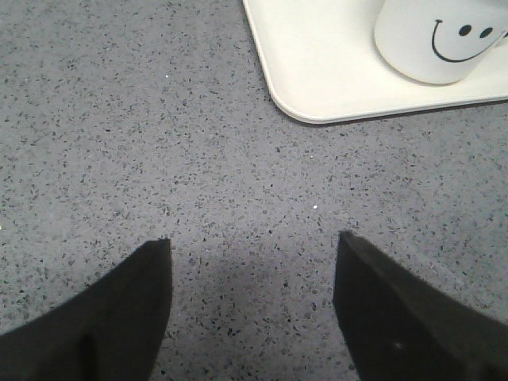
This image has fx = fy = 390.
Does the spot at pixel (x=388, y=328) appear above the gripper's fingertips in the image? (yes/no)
No
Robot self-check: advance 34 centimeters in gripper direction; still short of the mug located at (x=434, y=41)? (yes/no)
No
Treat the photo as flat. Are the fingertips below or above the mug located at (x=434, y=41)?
Below
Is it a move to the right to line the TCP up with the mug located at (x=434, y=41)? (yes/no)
Yes
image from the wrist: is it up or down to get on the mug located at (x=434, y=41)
up
